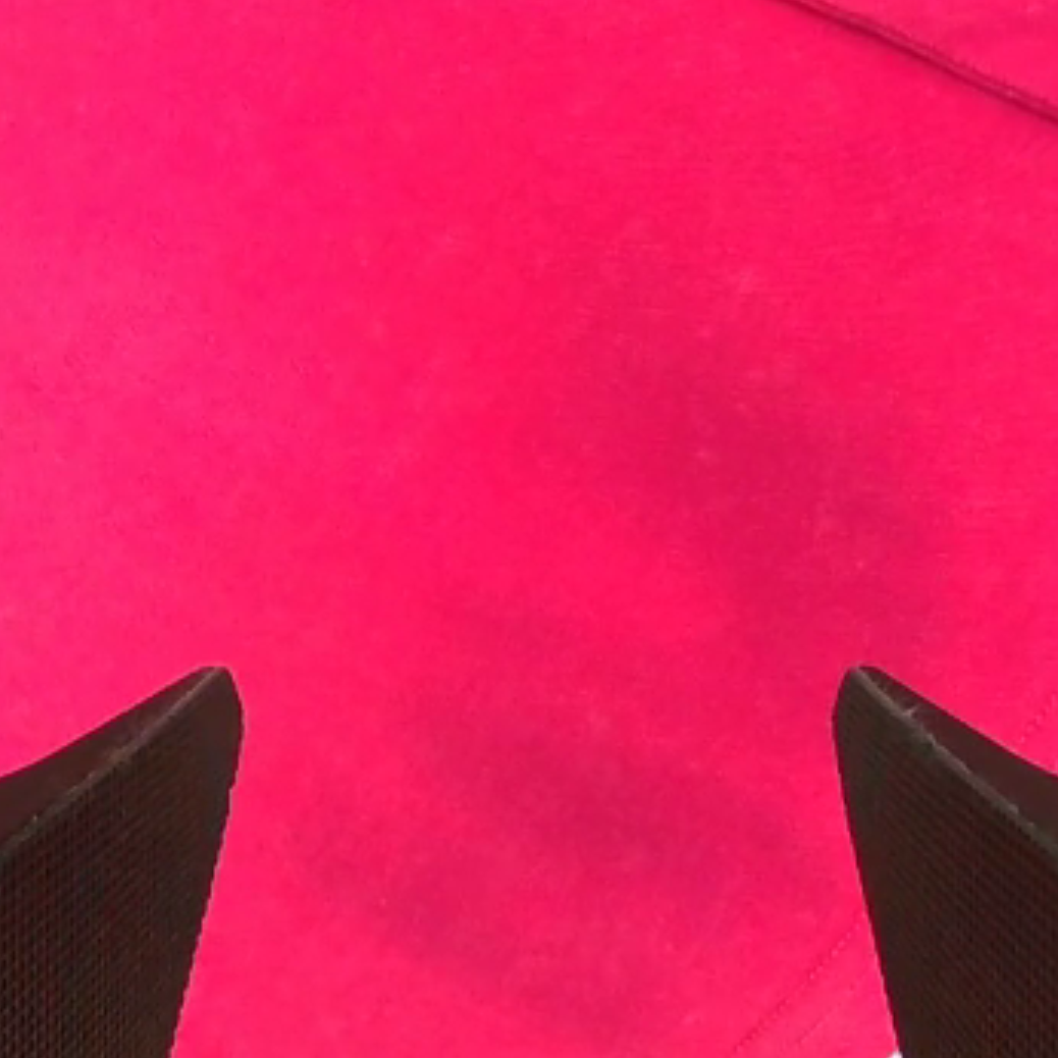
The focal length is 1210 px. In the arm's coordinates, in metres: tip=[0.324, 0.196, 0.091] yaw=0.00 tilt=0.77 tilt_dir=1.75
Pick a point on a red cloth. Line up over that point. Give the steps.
Red cloth: pixel (288, 243)
Spot straight below the gripper: (610, 595)
Gap right in the picture ≈ -0.061 m
Gap up in the picture ≈ 0.065 m
Picture right, in the arm's axes = (cos(yaw), sin(yaw)) = (cos(0.00), sin(0.00)) = (1.000, 0.000)
Picture up, in the arm's axes = (-sin(yaw), cos(yaw)) = (0.000, 1.000)
Move = gap right · picture right + gap up · picture up = -0.061 · (1.000, 0.000) + 0.065 · (0.000, 1.000) = (-0.061, 0.065) m
Target = tip + move = (0.324, 0.196) + (-0.061, 0.065) = (0.263, 0.261) m
Distance to move = √((-0.061)² + 0.065²) = 0.089 m
Already lined up (within 0.02 m)? 0.089 ≥ 0.02, so no
